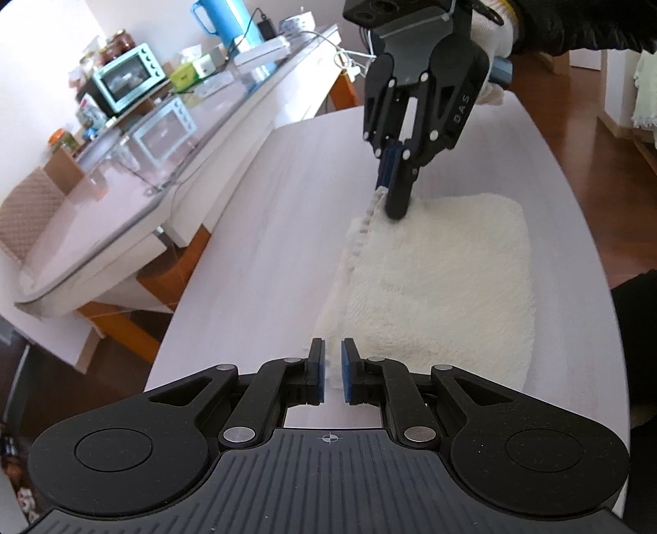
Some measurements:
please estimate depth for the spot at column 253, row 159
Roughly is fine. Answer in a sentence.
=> The camera sees the spot at column 253, row 159 at a depth of 43 cm.
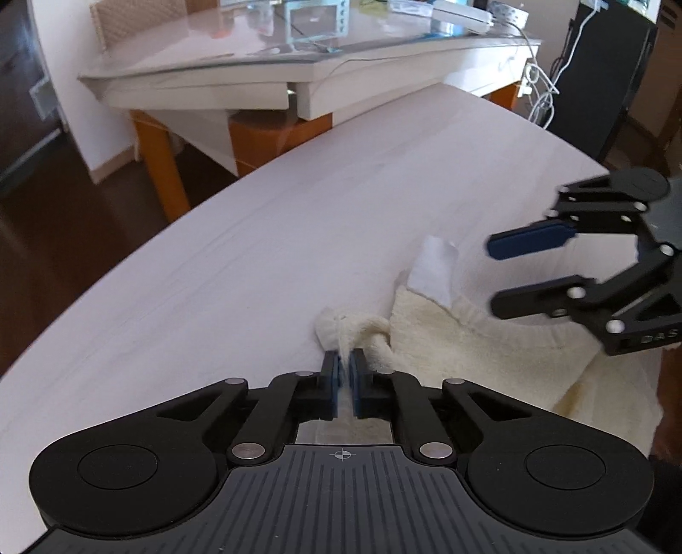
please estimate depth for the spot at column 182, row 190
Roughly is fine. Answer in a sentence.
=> The camera sees the spot at column 182, row 190 at a depth of 90 cm.
